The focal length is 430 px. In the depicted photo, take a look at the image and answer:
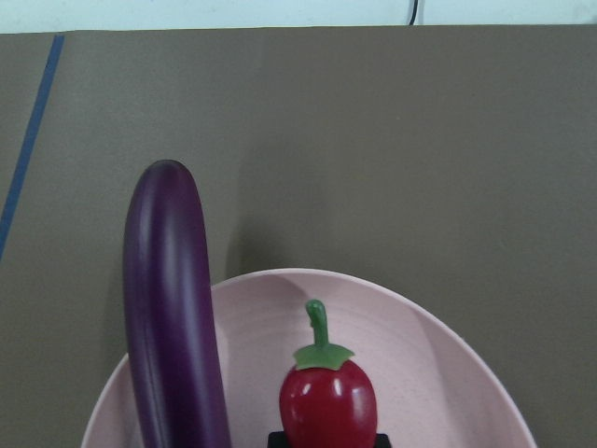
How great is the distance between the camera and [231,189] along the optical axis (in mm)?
283

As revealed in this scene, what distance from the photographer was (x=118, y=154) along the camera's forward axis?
30.7 centimetres

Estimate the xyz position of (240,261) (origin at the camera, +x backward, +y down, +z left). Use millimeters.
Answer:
(-269, 22, 36)

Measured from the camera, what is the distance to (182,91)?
1.021ft

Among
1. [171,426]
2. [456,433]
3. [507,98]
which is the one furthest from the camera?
[507,98]

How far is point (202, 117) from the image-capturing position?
30.2cm

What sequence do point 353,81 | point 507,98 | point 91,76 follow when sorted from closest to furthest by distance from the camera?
point 507,98
point 353,81
point 91,76

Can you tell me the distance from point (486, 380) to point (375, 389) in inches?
2.21

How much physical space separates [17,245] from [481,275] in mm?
306

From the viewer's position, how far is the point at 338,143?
0.28 m

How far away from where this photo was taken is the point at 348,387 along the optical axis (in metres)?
0.14

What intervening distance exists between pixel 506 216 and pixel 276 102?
16.2cm

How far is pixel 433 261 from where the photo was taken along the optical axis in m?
0.25

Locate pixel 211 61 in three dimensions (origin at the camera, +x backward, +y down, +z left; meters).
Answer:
(-0.313, -0.119, 0.063)

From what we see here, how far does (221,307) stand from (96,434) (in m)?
0.09

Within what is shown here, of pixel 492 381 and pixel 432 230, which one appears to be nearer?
pixel 492 381

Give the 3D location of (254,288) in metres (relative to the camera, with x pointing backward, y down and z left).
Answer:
(-0.235, 0.034, 0.024)

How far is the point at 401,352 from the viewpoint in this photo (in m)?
0.22

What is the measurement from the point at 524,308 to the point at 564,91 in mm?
133

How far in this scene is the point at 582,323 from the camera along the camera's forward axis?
22.5 cm

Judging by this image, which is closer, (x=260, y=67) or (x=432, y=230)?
(x=432, y=230)

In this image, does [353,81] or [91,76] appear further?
[91,76]

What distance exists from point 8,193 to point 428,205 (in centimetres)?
29.5
